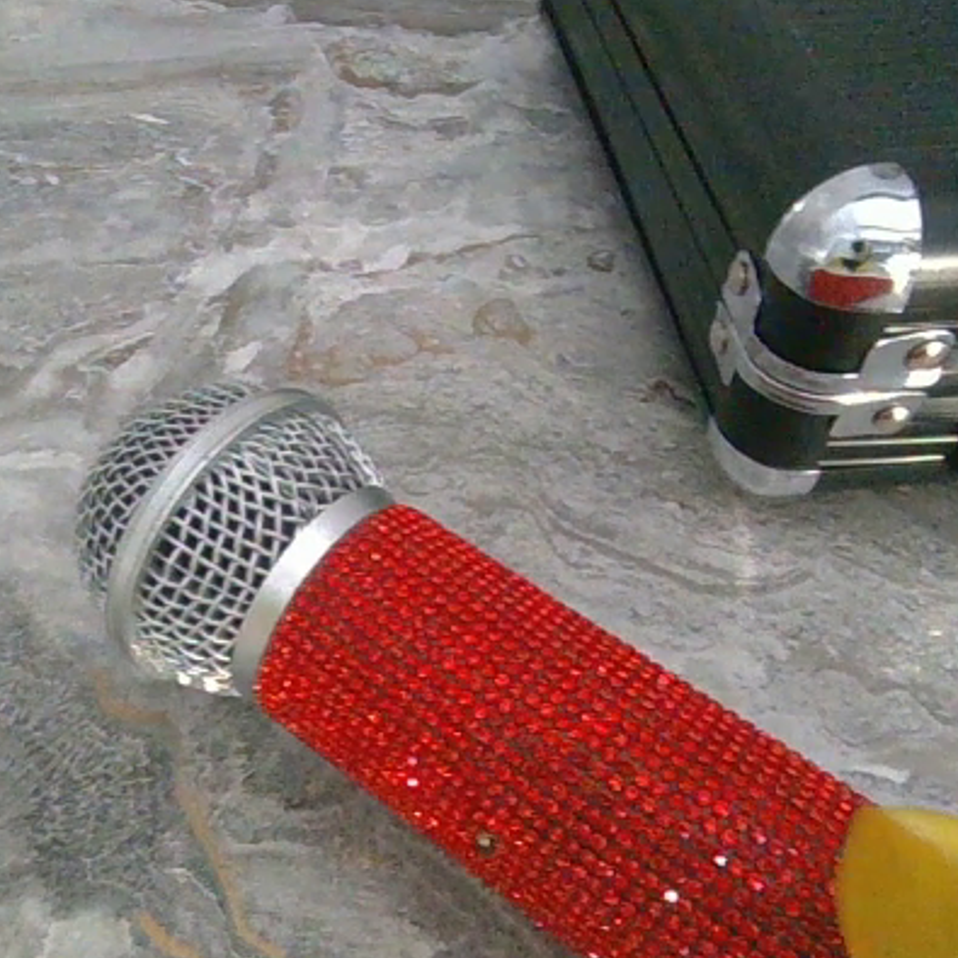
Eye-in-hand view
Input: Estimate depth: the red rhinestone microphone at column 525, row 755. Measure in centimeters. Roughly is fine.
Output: 12cm
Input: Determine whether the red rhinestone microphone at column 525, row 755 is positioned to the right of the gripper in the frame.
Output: Yes
